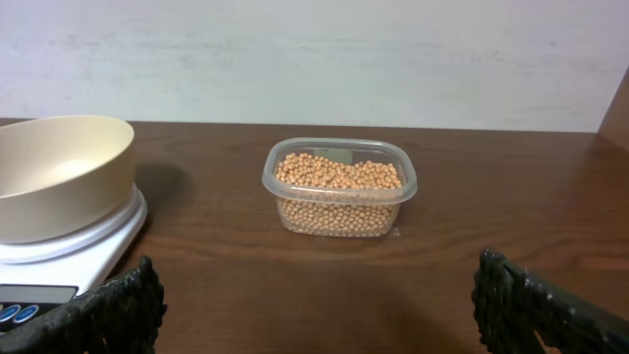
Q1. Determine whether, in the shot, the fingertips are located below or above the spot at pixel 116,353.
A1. In the shot, the fingertips are above the spot at pixel 116,353.

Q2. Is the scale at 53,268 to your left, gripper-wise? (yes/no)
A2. yes

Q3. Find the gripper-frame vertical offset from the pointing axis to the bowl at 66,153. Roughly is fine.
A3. You'd move 6 centimeters down.

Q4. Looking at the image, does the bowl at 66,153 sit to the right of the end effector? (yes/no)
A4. no

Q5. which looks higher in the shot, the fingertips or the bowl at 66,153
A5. In the shot, the bowl at 66,153 appears higher than the fingertips.

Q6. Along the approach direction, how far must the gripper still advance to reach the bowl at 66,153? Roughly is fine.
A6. It's 27 centimeters.

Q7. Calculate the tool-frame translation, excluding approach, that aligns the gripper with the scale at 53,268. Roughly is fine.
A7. Go 23 centimeters left and 12 centimeters down.

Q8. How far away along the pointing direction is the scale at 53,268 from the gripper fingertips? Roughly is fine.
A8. 15 centimeters more.

